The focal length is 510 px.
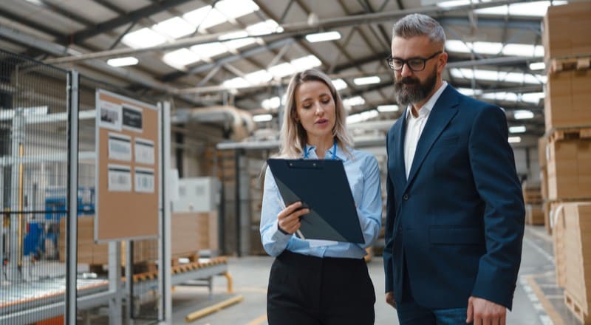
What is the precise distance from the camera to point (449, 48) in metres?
18.4

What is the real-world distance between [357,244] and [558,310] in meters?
5.58

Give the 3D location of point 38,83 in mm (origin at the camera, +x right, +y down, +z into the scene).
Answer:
(-2395, -739, 4785)

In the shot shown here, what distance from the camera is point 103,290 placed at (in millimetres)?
5738

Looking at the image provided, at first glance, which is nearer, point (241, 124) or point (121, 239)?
point (121, 239)

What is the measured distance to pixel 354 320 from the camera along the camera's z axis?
1748 mm

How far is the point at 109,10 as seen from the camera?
38.3ft

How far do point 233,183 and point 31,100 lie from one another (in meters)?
10.8

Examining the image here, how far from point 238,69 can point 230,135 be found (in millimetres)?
3313

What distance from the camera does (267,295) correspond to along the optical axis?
6.09 ft

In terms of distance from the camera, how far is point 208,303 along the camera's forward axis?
299 inches

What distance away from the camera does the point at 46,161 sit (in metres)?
4.68

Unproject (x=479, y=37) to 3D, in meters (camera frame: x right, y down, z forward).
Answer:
(4.83, -3.29, 13.53)

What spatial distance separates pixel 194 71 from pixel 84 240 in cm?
1094

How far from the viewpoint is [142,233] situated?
5.41 m

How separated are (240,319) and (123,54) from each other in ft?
25.0

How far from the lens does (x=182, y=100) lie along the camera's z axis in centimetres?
1948

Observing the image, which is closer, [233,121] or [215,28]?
[215,28]

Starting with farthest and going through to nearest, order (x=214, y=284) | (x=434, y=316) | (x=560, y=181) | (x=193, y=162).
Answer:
(x=193, y=162)
(x=214, y=284)
(x=560, y=181)
(x=434, y=316)

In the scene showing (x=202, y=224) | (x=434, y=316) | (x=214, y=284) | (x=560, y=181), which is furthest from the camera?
(x=214, y=284)

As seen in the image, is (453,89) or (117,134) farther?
(117,134)

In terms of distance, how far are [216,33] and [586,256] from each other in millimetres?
9463

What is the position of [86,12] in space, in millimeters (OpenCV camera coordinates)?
(-4709, -3392, 11609)
